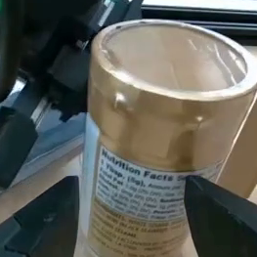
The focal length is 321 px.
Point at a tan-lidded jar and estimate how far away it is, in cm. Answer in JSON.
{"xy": [159, 149], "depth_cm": 10.8}
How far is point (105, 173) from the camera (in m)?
0.12
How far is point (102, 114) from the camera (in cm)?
11.2
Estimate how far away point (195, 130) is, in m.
0.10
